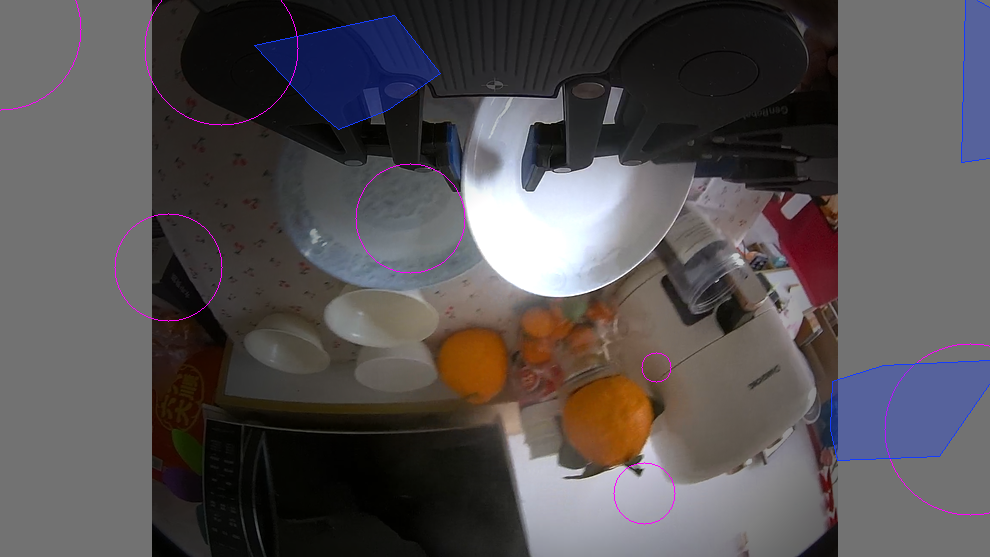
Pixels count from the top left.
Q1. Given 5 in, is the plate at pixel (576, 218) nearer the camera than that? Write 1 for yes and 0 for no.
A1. 0

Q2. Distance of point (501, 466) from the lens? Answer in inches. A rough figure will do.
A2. 14 in, roughly.

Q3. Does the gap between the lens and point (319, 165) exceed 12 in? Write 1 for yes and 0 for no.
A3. 0

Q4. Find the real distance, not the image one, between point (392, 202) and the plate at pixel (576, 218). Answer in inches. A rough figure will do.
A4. About 5 in apart.

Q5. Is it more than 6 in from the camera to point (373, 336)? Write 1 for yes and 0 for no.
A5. 1

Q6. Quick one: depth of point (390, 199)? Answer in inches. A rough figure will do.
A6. Roughly 9 in from the viewpoint.

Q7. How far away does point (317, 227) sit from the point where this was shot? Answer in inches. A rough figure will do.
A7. Depth: 9 in.

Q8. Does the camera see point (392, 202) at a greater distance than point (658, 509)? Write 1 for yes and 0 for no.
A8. 0

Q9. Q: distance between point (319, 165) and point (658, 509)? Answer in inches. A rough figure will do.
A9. roughly 28 in

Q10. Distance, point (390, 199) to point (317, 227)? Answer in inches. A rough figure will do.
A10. Roughly 3 in in a straight line.

